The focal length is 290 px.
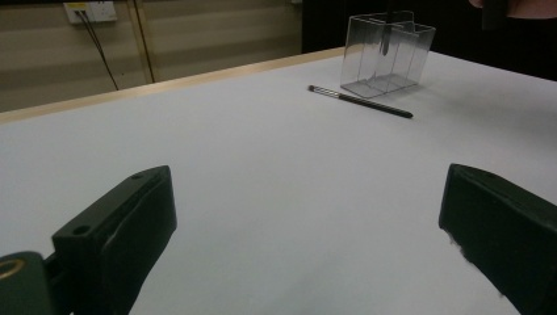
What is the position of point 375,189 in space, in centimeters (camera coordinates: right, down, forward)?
(8.5, 2.8, 25.2)

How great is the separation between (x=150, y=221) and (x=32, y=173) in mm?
262

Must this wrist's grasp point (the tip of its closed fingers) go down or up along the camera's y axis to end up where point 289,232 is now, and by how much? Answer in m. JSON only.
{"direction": "down", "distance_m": 0.048}

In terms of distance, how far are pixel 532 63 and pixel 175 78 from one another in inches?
57.25

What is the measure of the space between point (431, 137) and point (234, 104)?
24.6 cm

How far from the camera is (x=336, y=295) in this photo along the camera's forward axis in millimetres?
172

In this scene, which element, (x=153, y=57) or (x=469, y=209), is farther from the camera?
(x=153, y=57)

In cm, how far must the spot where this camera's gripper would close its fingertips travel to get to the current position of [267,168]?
15.9

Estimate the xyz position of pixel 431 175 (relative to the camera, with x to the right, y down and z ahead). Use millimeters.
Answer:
(145, 16, 271)

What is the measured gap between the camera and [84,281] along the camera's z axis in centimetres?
5.8

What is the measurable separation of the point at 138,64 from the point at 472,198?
154.5 centimetres

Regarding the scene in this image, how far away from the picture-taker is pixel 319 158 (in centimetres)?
28.7

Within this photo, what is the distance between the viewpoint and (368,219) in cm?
22.3

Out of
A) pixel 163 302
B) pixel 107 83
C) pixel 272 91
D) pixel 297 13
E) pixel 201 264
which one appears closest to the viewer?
pixel 163 302

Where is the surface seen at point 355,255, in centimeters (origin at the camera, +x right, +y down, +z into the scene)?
(5.3, 6.7, 19.6)

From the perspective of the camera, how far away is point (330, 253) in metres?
0.20

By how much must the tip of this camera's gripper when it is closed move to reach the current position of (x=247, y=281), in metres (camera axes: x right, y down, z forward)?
(-0.029, 0.070, 0.064)

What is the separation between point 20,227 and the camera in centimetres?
20.6

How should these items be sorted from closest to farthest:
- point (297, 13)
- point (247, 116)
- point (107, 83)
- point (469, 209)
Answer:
point (469, 209) → point (247, 116) → point (107, 83) → point (297, 13)

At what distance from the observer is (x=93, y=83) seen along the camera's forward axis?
127.1cm

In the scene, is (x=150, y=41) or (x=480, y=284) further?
(x=150, y=41)

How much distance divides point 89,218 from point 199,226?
0.512ft

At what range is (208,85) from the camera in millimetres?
430

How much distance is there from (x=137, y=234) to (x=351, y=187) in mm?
210

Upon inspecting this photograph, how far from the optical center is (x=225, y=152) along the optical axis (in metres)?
0.29

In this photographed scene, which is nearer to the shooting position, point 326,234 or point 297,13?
point 326,234

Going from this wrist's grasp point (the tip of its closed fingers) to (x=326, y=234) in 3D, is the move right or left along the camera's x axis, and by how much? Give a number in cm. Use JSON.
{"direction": "right", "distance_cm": 2.5}
